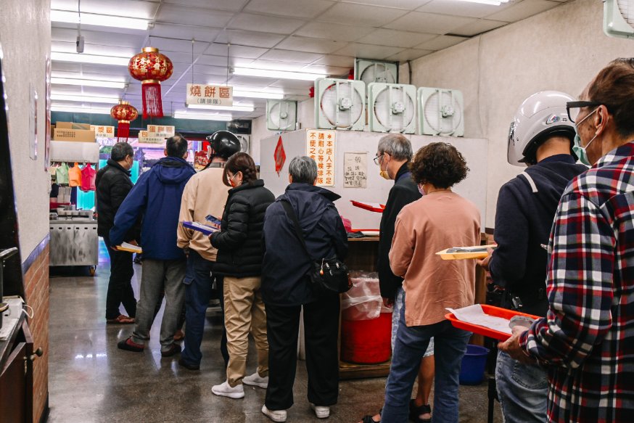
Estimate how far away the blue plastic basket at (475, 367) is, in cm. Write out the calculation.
Edge pixels: (476, 345), (470, 385)
Physical size ≈ 30.8 cm
Size in the image = √((476 - 470)² + (385 - 345)²) = 40 px
Focal length ≈ 550 px
Distance from the camera = focal length · physical size / size in the image = 550 · 30.8 / 40 = 423.5 cm
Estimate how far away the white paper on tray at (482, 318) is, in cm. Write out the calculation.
Edge pixels: (447, 309), (509, 325)
Physical size ≈ 21.1 cm
Size in the image = √((509 - 447)² + (325 - 309)²) = 64 px
Distance from the camera = focal length · physical size / size in the image = 550 · 21.1 / 64 = 181.3 cm
